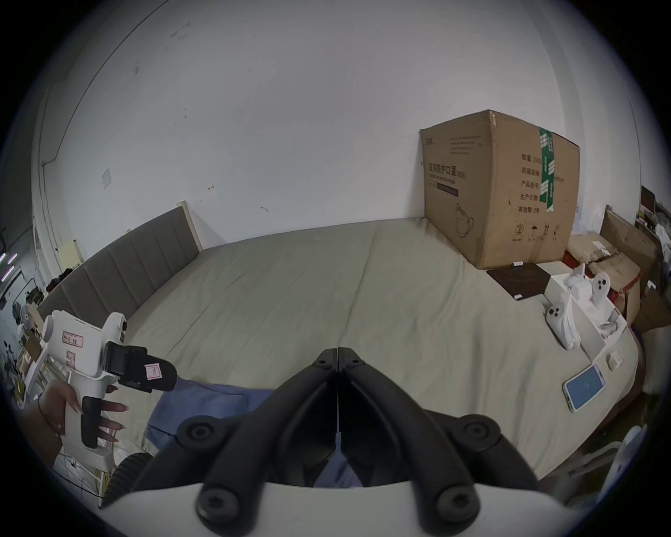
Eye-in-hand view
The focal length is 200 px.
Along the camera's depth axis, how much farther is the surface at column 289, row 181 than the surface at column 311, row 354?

62.9 cm

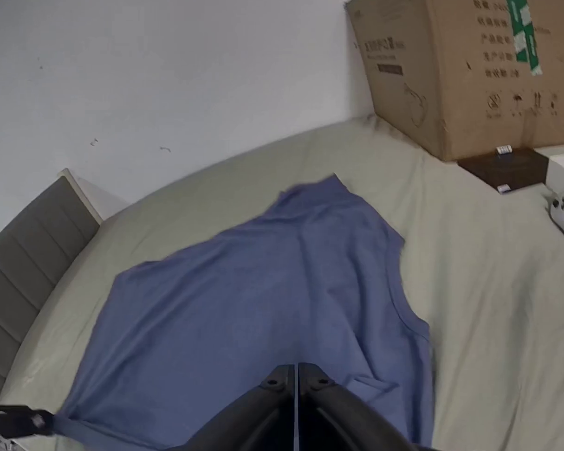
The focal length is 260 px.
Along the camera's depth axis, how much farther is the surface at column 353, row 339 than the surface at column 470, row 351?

7.2 cm

